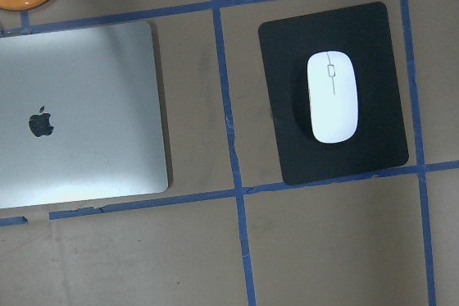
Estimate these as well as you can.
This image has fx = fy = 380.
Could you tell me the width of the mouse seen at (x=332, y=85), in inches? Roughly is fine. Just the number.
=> 2
